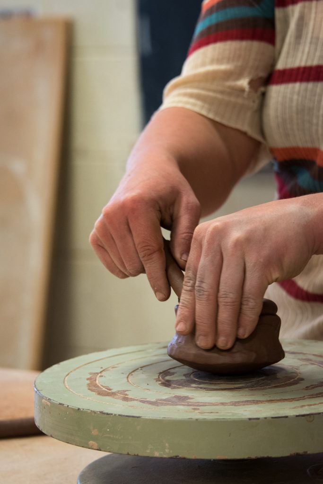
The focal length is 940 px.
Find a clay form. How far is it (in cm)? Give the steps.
Position in the image: (240, 350)
Opposite edges: (174, 359), (277, 339)
Apparent span = √((277 - 174)² + (359 - 339)²) = 105 px
Real span ≈ 8.5 cm
Distance from the camera = focal length · real span / apparent span = 940 · 8.5 / 105 = 76.1 cm
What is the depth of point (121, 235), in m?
0.816
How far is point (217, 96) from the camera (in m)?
0.954
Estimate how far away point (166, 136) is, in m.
0.918
